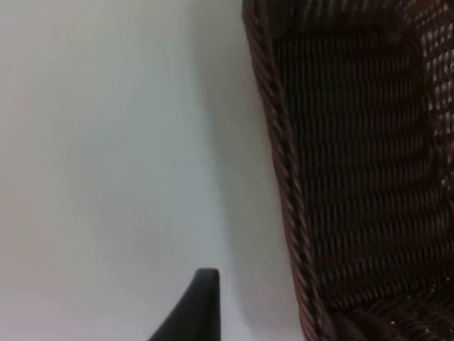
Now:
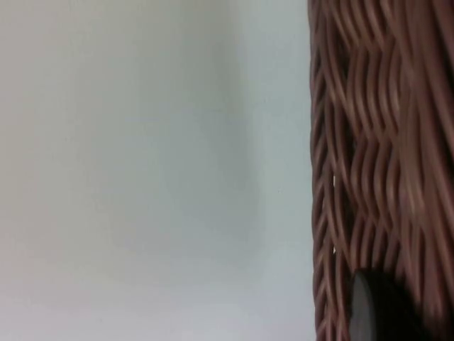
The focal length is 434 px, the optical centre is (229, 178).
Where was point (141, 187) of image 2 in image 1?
[149, 224]
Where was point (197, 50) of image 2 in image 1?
[178, 71]
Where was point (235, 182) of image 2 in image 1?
[252, 195]
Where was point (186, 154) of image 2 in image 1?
[190, 179]
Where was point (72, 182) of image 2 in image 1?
[76, 234]
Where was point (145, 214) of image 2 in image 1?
[159, 251]
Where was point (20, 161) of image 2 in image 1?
[22, 225]
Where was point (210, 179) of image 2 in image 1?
[222, 199]
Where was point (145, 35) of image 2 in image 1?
[121, 70]
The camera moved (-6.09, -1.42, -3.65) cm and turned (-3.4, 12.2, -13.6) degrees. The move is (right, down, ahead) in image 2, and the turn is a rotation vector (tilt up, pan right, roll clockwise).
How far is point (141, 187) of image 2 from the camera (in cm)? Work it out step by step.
Same point in image 1: (149, 224)
Lens distortion: small
Without the rotation = (149, 224) rotated by (3.4, -12.2, 13.6) degrees = (43, 168)
Parallax in x = 43 - 141 = -98 px
Pixels from centre = 43 - 229 = -186 px
Depth = (focal length * move right - pixels from centre * move ahead) / parallax = (434 * (-6.09) - (-186) * (-3.65)) / (-98) = (-2643.06 - 678.9) / (-98) = -3321.96 / (-98) = 33.9 cm
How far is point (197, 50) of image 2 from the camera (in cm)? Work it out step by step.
Same point in image 1: (178, 71)
Lens distortion: small
Without the rotation = (178, 71) rotated by (3.4, -12.2, 13.6) degrees = (112, 17)
Parallax in x = 112 - 197 = -85 px
Pixels from centre = 112 - 229 = -117 px
Depth = (focal length * move right - pixels from centre * move ahead) / parallax = (434 * (-6.09) - (-117) * (-3.65)) / (-85) = (-2643.06 - 427.05) / (-85) = -3070.11 / (-85) = 36.1 cm
